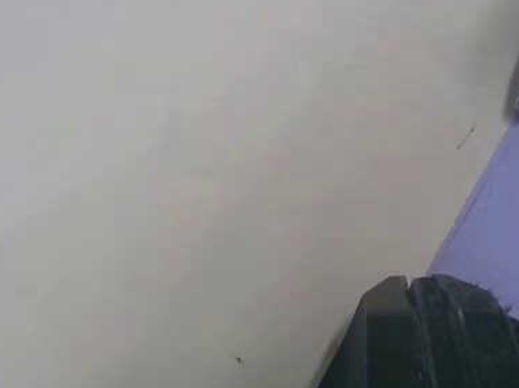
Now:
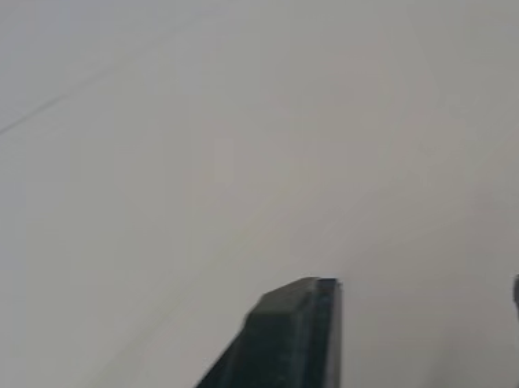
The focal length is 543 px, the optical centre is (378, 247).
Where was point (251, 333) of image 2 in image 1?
on the gripper
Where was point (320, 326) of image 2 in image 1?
on the gripper
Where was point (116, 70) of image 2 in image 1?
out of view
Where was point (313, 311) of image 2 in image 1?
on the gripper
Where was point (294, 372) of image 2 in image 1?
on the gripper
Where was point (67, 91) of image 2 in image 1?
out of view
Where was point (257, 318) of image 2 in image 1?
on the gripper
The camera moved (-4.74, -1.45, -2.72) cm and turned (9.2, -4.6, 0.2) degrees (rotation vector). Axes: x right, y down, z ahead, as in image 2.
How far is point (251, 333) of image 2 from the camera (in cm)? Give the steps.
In image 1: it moves with the camera, so can't triangulate
Estimated depth ≈ 6.9 cm
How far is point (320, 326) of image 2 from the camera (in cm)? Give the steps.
In image 1: it moves with the camera, so can't triangulate
Estimated depth ≈ 7.1 cm
